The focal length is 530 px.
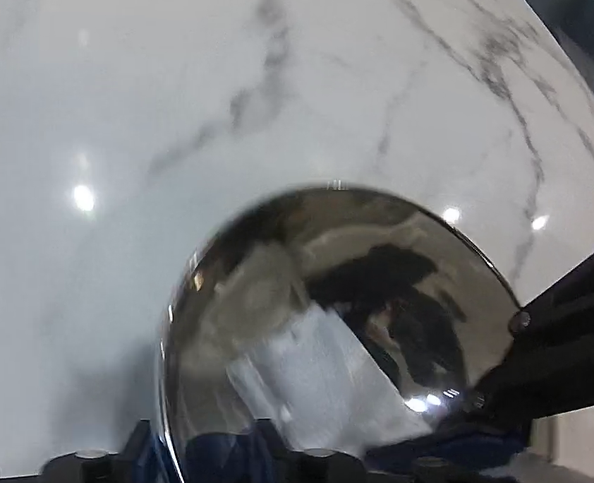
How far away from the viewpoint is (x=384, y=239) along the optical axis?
0.178 m

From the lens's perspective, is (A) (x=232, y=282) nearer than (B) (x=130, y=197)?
Yes

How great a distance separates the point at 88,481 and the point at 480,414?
0.103 metres

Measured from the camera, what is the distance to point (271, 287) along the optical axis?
163 millimetres

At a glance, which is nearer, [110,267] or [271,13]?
[110,267]

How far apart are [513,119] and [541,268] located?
0.134 metres

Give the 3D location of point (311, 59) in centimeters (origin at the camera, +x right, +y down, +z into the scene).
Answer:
(1.1, -10.8, 30.2)

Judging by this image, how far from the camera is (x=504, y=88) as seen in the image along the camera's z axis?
1.293 feet

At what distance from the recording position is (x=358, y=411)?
163mm

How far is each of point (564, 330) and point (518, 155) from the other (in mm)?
248

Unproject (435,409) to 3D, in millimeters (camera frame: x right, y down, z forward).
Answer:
(47, 53, 163)

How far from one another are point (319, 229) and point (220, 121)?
10.2cm

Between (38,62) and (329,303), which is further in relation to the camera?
(38,62)

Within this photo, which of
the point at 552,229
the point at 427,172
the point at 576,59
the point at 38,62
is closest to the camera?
the point at 38,62

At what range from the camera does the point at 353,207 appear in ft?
0.567

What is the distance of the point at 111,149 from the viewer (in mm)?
215

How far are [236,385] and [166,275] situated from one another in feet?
0.200

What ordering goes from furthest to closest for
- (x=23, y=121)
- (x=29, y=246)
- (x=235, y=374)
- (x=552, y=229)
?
(x=552, y=229) > (x=23, y=121) > (x=29, y=246) > (x=235, y=374)

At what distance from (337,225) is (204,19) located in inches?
7.09

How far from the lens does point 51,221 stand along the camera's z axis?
0.612ft

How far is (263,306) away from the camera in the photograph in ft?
0.529

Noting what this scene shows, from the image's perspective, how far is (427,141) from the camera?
12.03 inches

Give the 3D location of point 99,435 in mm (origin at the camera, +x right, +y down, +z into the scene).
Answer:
(-64, 63, 155)
